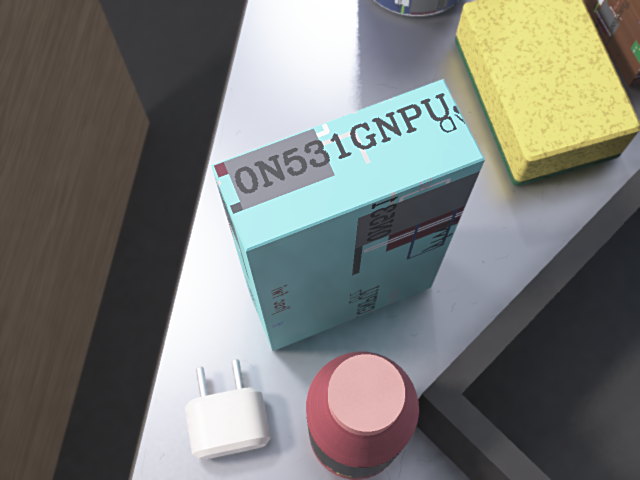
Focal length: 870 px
> How far away from the viewer does the charger near (226, 419) sit?
43.8 cm
> the depth at the sponge near (545, 86)?
48.2 cm
> Compare the depth of the spot at (607, 136) and the box near (349, 211); which is closer to the camera?
the box near (349, 211)
> Of the spot at (574, 374) and the bottle near (360, 414), which has the smaller depth?
the bottle near (360, 414)
